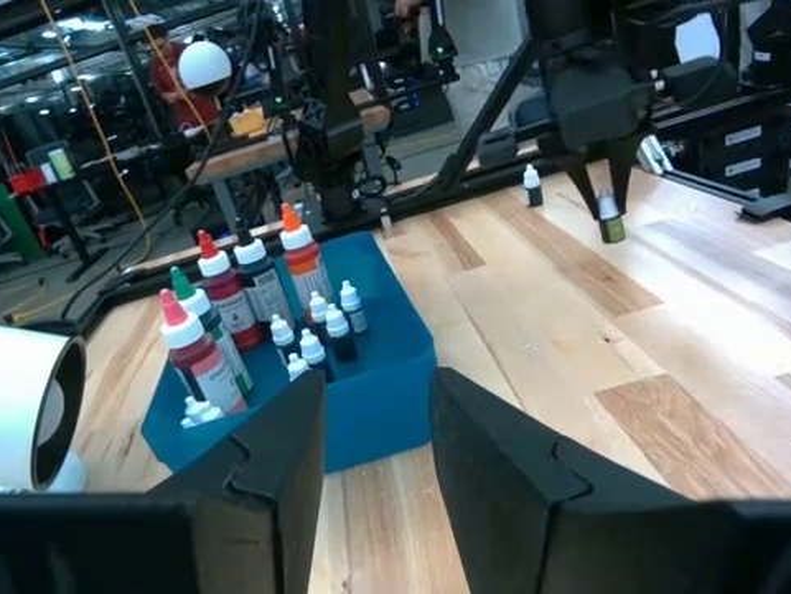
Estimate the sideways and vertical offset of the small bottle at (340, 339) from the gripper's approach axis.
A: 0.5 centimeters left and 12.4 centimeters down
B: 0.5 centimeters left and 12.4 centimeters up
A
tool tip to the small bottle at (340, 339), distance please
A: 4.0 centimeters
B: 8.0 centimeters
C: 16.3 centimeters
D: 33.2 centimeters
D
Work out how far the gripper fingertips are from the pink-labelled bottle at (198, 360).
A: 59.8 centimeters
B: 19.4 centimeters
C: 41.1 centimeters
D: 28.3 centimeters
D
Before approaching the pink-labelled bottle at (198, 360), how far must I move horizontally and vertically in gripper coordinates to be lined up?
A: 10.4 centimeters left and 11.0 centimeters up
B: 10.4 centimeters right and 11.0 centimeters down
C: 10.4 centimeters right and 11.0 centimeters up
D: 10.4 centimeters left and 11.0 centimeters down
D
